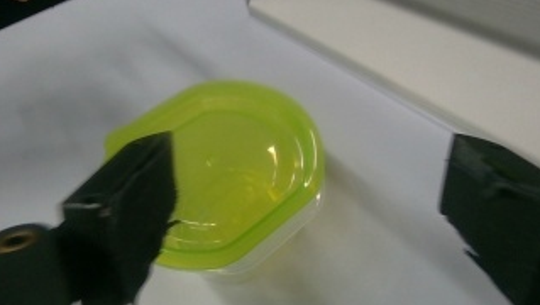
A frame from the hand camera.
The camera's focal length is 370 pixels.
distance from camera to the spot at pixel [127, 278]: 68 millimetres
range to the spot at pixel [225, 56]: 326 millimetres
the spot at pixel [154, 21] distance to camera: 386 millimetres
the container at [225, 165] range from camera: 180 millimetres
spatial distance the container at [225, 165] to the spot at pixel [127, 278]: 113 millimetres
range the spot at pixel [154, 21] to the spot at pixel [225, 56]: 116 millimetres
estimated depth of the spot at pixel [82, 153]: 277 millimetres
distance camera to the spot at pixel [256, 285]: 195 millimetres
